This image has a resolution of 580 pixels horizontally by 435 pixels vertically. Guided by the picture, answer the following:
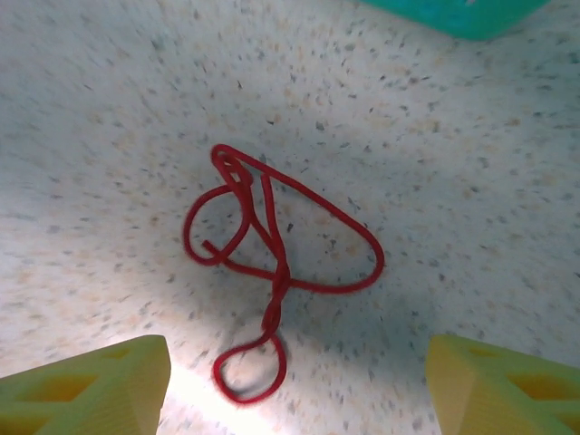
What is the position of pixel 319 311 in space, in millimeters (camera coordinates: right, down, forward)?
(11, 34, 135)

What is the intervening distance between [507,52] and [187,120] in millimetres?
130

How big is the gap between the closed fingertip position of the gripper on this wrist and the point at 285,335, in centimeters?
4.4

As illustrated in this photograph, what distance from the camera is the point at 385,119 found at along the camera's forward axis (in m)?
0.139

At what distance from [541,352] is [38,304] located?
0.199 metres

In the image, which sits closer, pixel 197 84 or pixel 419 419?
pixel 419 419

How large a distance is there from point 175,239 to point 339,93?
0.089m

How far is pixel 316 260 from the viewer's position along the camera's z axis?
0.450 feet

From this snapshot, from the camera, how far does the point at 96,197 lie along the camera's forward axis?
0.499ft

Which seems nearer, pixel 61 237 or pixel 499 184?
pixel 499 184

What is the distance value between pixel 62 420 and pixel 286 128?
0.117m

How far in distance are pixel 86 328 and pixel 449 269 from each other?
0.148m

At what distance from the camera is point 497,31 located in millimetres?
123

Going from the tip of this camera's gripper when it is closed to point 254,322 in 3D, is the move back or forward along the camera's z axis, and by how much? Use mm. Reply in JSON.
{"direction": "forward", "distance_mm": 45}

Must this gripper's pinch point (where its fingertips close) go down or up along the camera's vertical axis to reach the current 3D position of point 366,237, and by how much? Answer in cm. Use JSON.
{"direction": "up", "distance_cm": 2.8}

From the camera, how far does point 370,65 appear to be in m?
0.142

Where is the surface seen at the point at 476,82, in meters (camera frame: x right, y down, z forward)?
(0.071, -0.053, 0.136)

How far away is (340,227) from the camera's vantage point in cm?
13.7

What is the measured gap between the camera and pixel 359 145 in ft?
0.457

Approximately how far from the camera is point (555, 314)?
12.5cm

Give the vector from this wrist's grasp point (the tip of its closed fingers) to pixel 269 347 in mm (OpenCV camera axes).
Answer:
(-10, 14, 44)

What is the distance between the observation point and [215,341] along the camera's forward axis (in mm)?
140

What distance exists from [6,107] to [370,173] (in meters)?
0.167

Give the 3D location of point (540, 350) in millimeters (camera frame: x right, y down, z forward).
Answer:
(88, 46, 124)
